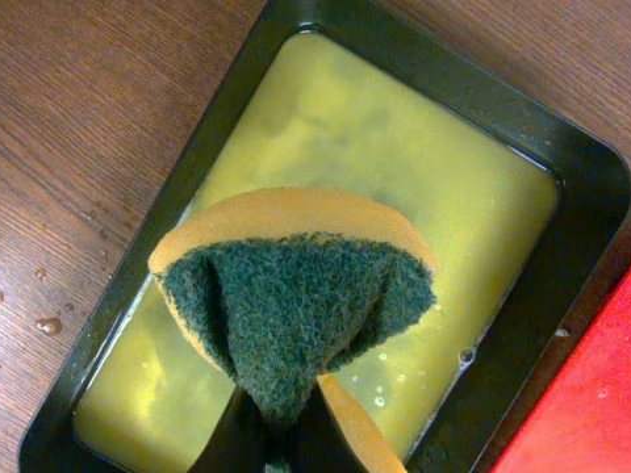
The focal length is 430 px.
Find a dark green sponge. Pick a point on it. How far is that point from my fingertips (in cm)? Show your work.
Where the fingertips would meet: pixel (279, 388), depth: about 9.5 cm
Dark green sponge: pixel (291, 301), depth: about 7.3 cm
Forward = object depth - fingertip depth = 7.3 - 9.5 = -2.2 cm
Right of the fingertips: about 0.2 cm
Down from the fingertips: about -2.3 cm
Total distance = sqrt(forward^2 + right^2 + down^2) = sqrt((-2.2)^2 + 0.2^2 + (-2.3)^2) = 3.2 cm
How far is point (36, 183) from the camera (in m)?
0.230
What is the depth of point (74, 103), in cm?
22.9
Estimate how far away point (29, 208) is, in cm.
23.0
